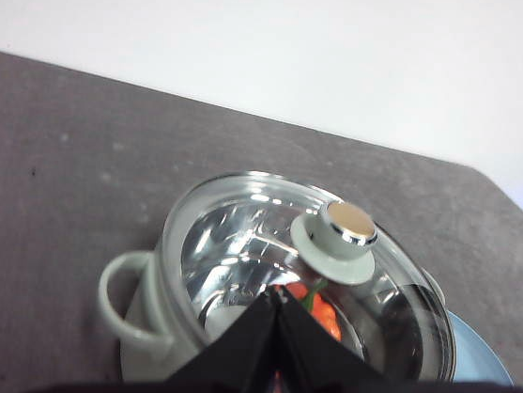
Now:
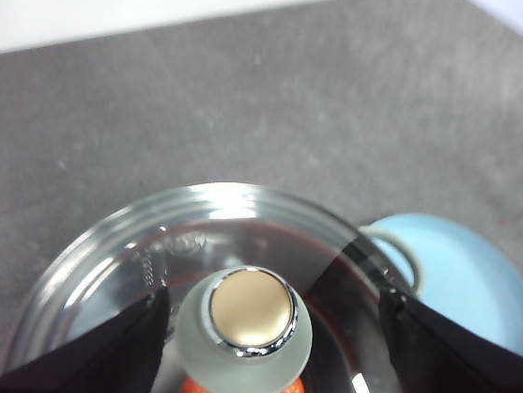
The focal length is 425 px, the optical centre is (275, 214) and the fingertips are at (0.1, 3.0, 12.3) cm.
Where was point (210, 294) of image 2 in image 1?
[327, 205]
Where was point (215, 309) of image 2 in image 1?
[330, 210]
